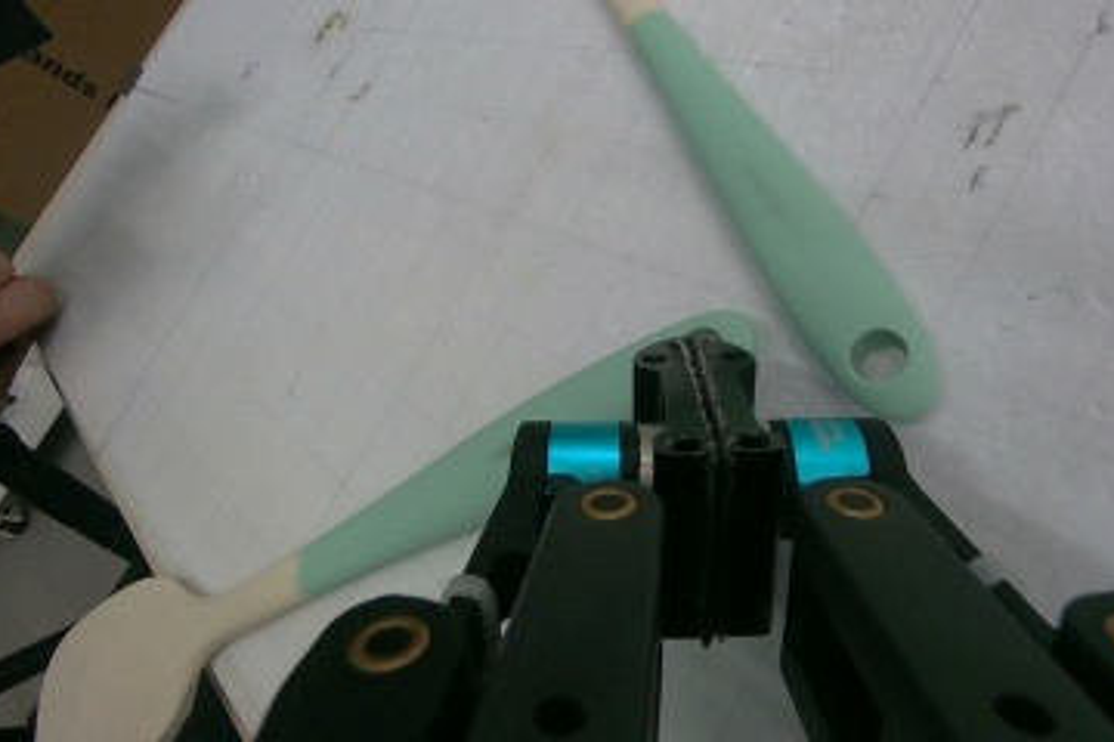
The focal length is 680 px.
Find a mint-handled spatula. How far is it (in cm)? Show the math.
Position in the image: (833, 285)
Edges: (736, 226), (811, 177)
Apparent size = sqrt((811 - 736)^2 + (226 - 177)^2) = 90 px
True size: about 1.5 cm
Depth = focal length * true size / apparent size = 680 * 1.5 / 90 = 11.3 cm
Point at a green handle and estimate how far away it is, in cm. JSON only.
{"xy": [437, 502], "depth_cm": 12.7}
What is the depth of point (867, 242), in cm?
10.7
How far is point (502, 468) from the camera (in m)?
0.116
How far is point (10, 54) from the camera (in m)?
0.227
